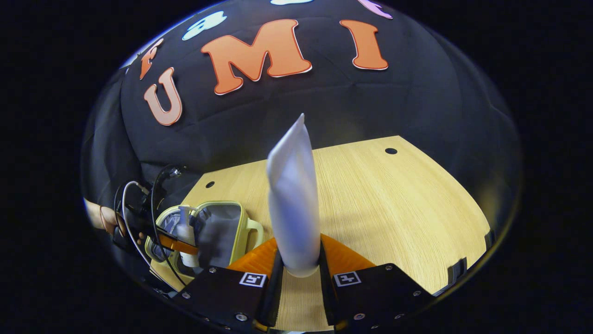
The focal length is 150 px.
Q1. I need to know if the spot at (x=416, y=198) is closer than 10 cm to the camera. Write 1 for yes and 0 for no.
A1. 0

Q2. What is the distance between the camera and the spot at (x=364, y=129) in cm? Roughly is fine.
A2. 61 cm

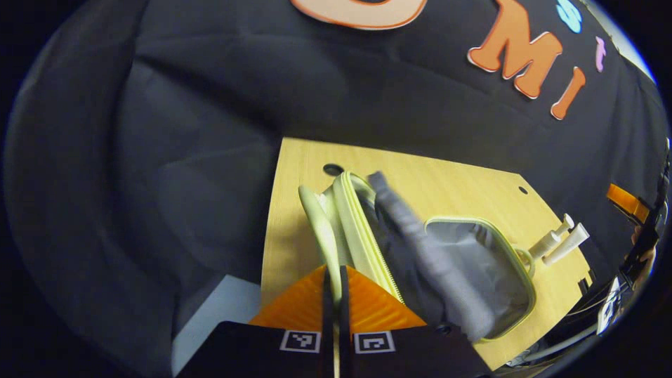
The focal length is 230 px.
Q3. I need to know if the spot at (x=369, y=19) is closer than 10 cm to the camera. Write 1 for yes and 0 for no.
A3. 0

Q4. What is the distance between the camera and the spot at (x=229, y=317) in cm? Roughly is fine.
A4. 76 cm

